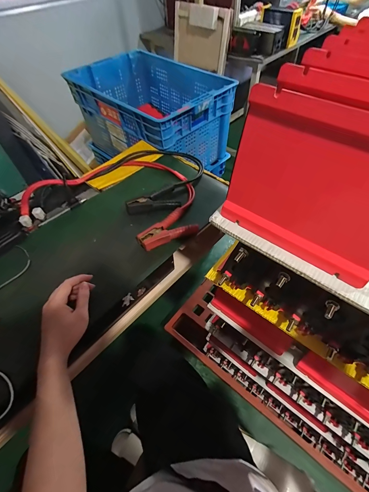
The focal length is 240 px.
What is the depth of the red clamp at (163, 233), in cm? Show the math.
Opposite edges: (138, 241), (185, 209)
Physical span ≈ 13.6 cm
Apparent span = √((185 − 138)² + (241 − 209)²) = 57 px
Depth = focal length × physical span ÷ apparent span = 240 × 13.6 ÷ 57 = 57.3 cm
